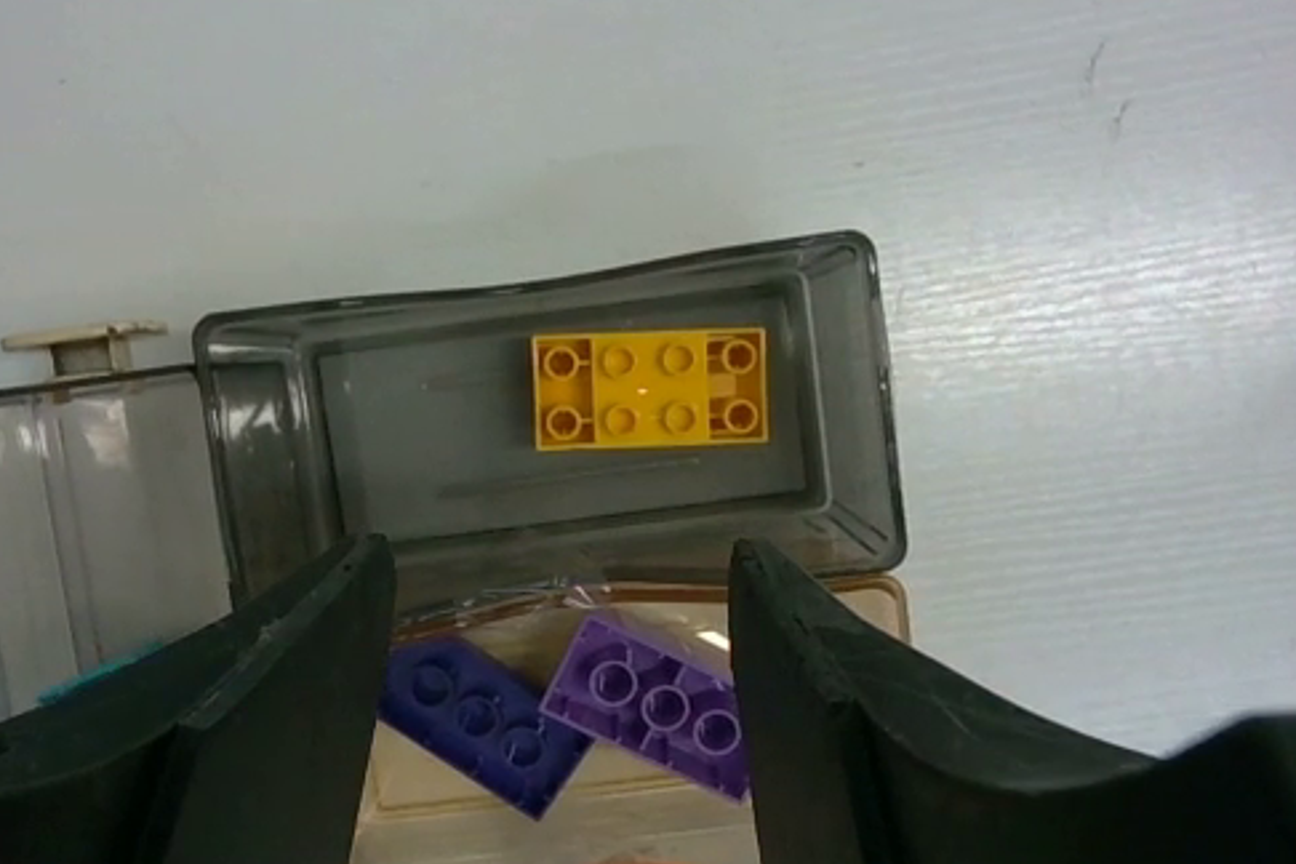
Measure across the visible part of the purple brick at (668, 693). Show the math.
Real size ≈ 3.0 cm
Edge pixels: (640, 756), (685, 659)
Size in pixels = √((685 − 640)² + (756 − 659)²) = 107 px
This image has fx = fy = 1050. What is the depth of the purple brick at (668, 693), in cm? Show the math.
Depth = focal length × real size / size in pixels = 1050 × 3.0 / 107 = 29.4 cm
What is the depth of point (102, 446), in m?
0.309
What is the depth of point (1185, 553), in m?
0.307
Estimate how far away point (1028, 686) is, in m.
0.311
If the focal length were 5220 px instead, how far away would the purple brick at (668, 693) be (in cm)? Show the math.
Depth = focal length × real size / size in pixels = 5220 × 3.0 / 107 = 146.4 cm
